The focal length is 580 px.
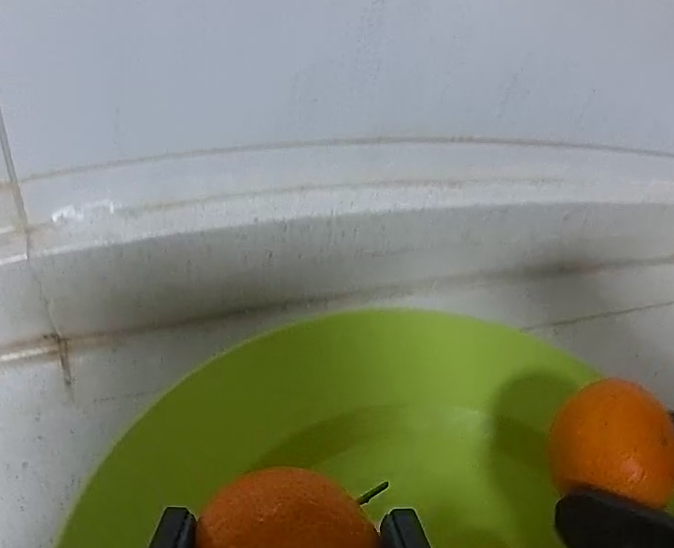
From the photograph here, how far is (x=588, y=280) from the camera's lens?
0.265 m

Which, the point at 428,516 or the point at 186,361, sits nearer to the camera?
the point at 428,516

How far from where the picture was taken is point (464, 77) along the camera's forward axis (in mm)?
189

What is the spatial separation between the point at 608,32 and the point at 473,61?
0.061 meters

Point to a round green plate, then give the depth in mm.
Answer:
(147, 483), 140 mm

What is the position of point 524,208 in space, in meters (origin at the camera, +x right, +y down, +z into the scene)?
(0.076, -0.028, 0.226)

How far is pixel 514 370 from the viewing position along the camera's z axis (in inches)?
7.52

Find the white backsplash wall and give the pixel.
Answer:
(296,25)

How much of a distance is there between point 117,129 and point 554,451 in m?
0.151

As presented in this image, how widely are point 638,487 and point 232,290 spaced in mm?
146

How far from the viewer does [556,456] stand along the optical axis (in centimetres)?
13.1

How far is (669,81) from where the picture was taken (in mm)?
217

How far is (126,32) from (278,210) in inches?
3.08

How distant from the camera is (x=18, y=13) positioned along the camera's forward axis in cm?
12.3

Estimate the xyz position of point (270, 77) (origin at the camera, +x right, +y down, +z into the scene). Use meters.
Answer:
(-0.019, -0.060, 0.167)

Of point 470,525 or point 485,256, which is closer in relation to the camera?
point 470,525

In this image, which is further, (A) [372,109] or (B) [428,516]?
(A) [372,109]

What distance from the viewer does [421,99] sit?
0.191 meters

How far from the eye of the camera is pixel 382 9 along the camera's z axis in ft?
0.530
